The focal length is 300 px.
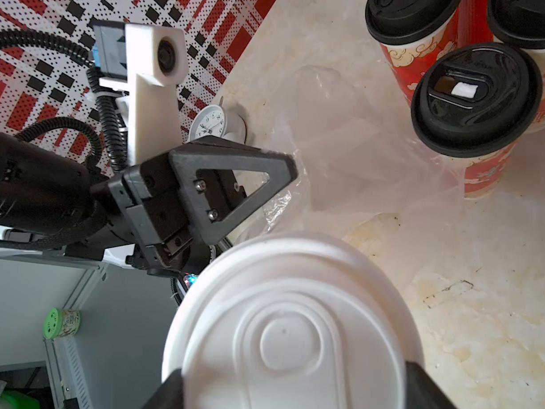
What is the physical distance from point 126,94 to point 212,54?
58.1cm

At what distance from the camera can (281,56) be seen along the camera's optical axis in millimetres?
623

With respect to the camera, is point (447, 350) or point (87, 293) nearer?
point (447, 350)

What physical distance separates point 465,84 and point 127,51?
0.792 ft

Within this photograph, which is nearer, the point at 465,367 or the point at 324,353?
the point at 324,353

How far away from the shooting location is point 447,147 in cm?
23.2

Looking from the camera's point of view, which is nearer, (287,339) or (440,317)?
(287,339)

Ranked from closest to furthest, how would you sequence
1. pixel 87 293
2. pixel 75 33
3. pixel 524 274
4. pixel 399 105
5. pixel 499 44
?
pixel 499 44
pixel 524 274
pixel 399 105
pixel 75 33
pixel 87 293

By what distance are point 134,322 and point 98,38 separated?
0.604 m

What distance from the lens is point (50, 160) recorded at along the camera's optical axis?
0.214 meters

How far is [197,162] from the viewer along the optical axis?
0.662 ft

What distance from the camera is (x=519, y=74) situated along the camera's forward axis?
211 mm

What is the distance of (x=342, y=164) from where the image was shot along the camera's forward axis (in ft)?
1.568

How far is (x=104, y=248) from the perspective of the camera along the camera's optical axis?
279 mm

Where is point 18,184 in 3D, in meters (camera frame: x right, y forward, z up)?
(-0.157, 0.195, 0.011)

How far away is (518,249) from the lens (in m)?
0.321

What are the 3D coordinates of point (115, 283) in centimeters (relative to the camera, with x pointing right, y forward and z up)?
(-38.0, 73.9, -18.0)

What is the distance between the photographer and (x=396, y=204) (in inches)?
16.23

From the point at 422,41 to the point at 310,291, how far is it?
0.964 feet

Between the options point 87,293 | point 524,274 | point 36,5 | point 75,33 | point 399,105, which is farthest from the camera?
point 87,293

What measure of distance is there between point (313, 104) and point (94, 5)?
1.360 feet

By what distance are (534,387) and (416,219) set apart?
0.664 feet

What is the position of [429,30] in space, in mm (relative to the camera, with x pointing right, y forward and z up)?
(145, 276, 149)
